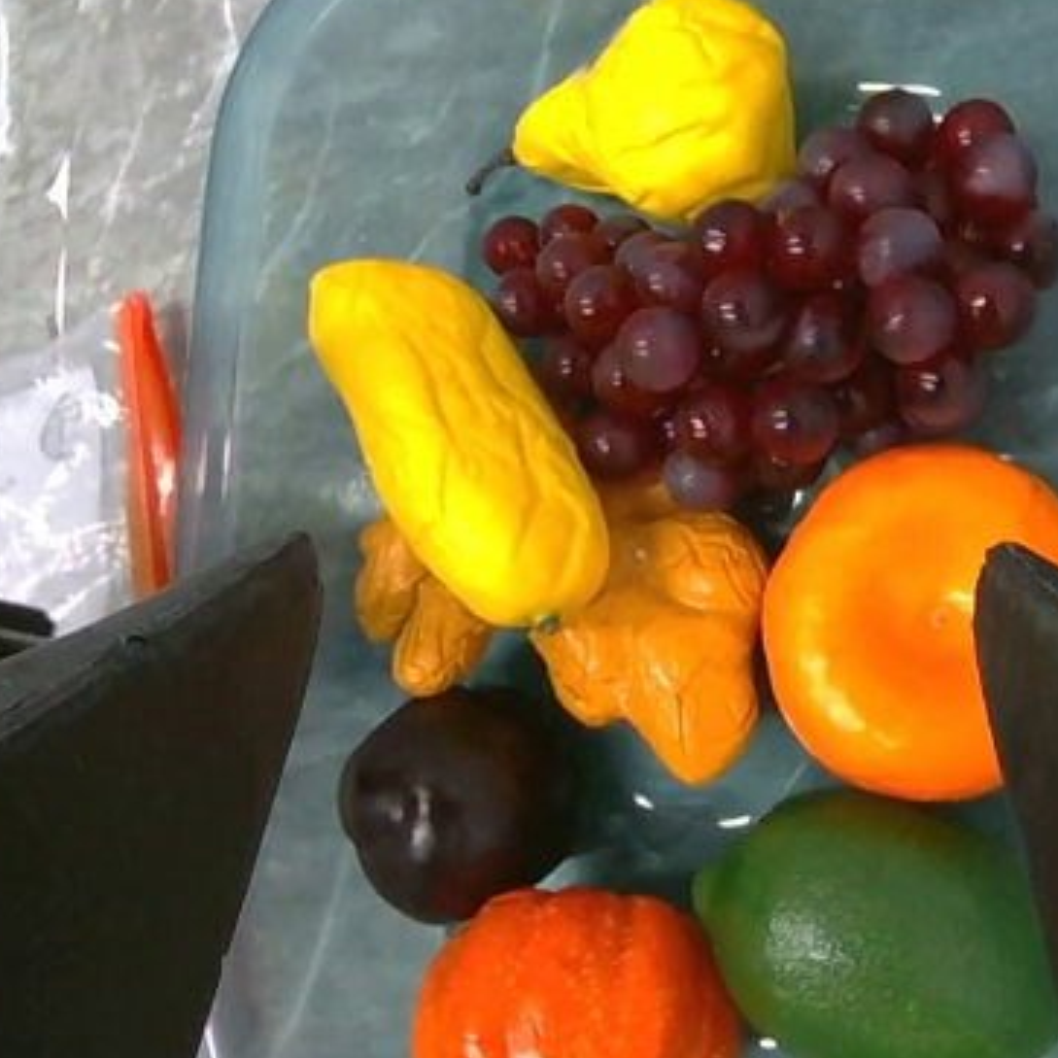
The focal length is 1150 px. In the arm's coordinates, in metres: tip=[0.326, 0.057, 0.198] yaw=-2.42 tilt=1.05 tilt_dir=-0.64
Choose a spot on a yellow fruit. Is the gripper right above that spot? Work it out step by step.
Yellow fruit: at (470, 459)
Where the gripper would land: (843, 573)
Error right in the picture ≈ -0.088 m
Error up in the picture ≈ 0.027 m
Picture right, in the arm's axes = (cos(yaw), sin(yaw)) = (cos(-2.42), sin(-2.42)) = (-0.751, -0.661)
Picture up, in the arm's axes = (-sin(yaw), cos(yaw)) = (0.661, -0.751)
Move = error right × picture right + error up × picture up = -0.088 × (-0.751, -0.661) + 0.027 × (0.661, -0.751) = (0.084, 0.038) m
New position = tip + move = (0.326, 0.057) + (0.084, 0.038) = (0.410, 0.095) m
Distance to move = √(0.084² + 0.038²) = 0.092 m
Lined up (within 0.02 m)? 0.092 ≥ 0.02, so no
